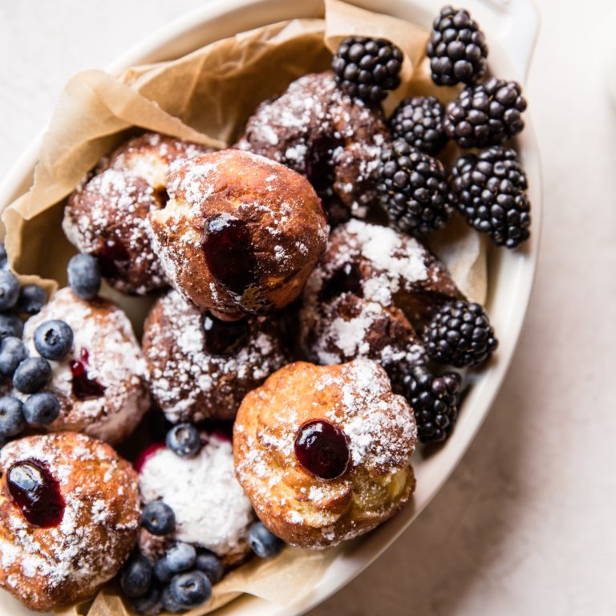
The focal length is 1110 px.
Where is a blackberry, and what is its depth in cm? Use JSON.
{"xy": [493, 195], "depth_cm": 32.0}
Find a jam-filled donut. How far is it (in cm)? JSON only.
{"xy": [325, 451], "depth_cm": 29.5}
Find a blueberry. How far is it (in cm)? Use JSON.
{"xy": [84, 276], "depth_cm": 32.7}
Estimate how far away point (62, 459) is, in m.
0.31
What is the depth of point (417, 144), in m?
0.33
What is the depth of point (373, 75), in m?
0.33
